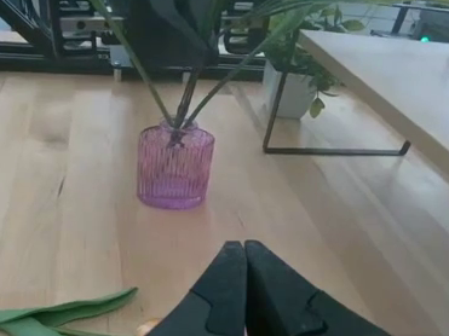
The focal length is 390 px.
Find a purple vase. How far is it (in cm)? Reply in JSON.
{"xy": [174, 150], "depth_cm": 31.7}
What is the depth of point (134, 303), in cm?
28.1
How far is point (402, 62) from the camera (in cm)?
35.0
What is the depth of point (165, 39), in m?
0.283
